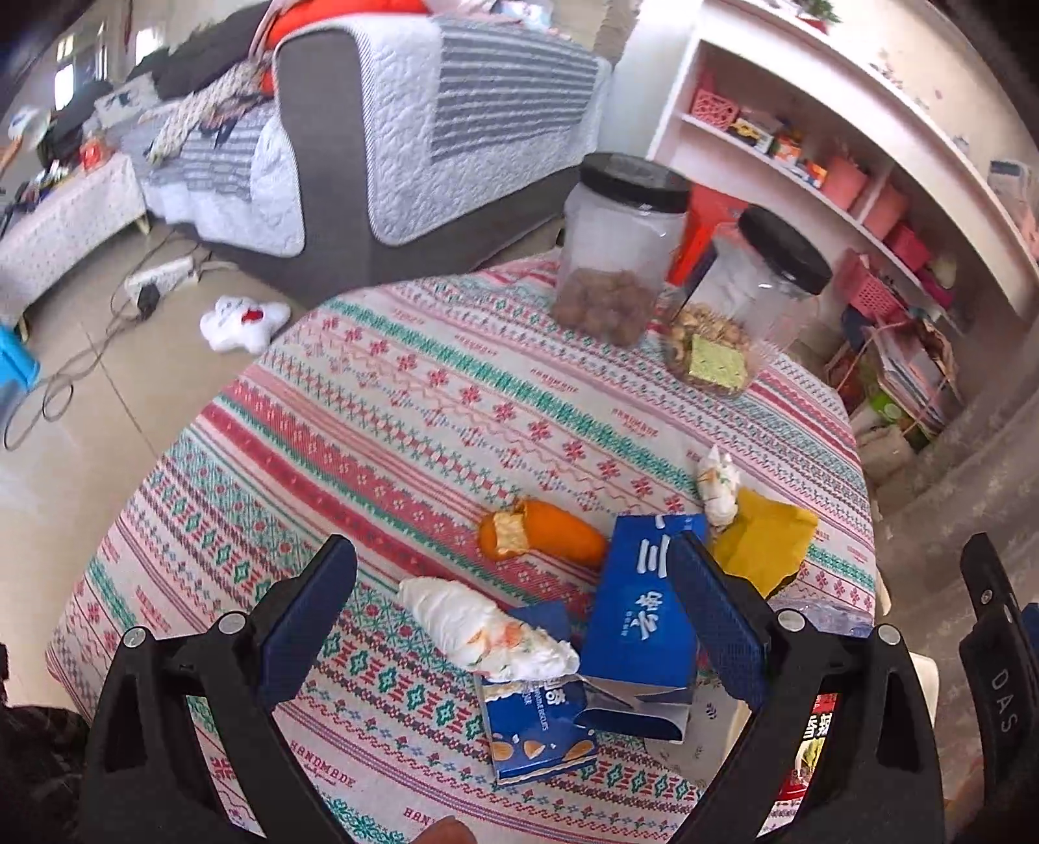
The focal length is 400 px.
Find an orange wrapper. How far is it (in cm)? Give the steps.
Location: (539, 534)
Endpoints: (478, 527), (604, 537)
Size in pixels = √((604 - 478)² + (537 - 527)²) = 126 px
Physical size ≈ 7.5 cm
Depth = focal length · physical size / size in pixels = 400 · 7.5 / 126 = 23.8 cm
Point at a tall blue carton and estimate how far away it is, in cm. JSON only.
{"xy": [643, 622], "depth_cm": 17.4}
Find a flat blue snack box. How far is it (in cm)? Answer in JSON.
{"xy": [539, 727], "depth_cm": 16.4}
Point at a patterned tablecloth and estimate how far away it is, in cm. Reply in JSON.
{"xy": [404, 403], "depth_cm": 27.9}
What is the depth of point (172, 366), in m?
0.534
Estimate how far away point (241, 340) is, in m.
0.557
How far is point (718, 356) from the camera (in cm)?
33.0
